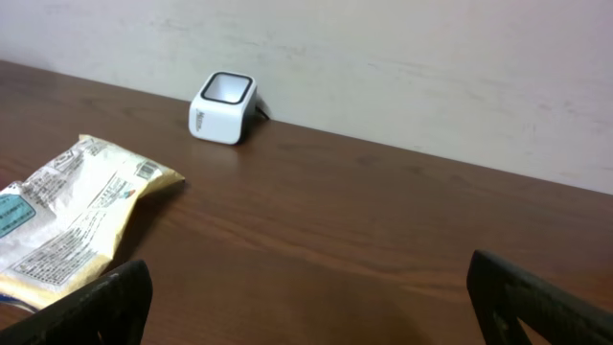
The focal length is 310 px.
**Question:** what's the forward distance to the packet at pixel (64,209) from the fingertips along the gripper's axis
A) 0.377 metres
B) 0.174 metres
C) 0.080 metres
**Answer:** B

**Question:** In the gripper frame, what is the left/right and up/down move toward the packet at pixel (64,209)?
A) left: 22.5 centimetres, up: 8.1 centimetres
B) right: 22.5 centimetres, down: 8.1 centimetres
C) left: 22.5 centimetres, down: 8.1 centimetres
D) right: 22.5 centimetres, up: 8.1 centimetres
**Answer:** C

